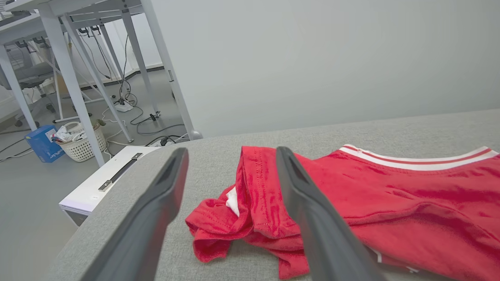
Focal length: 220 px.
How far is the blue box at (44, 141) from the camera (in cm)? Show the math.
Physical size: about 20.7 cm
Edges: (37, 128), (54, 160)
Apparent size = sqrt((54 - 37)^2 + (160 - 128)^2) = 36 px
Distance = focal length * physical size / apparent size = 220 * 20.7 / 36 = 126.5 cm
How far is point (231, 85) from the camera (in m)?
0.626
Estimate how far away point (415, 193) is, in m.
0.212
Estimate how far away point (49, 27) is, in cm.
78.9
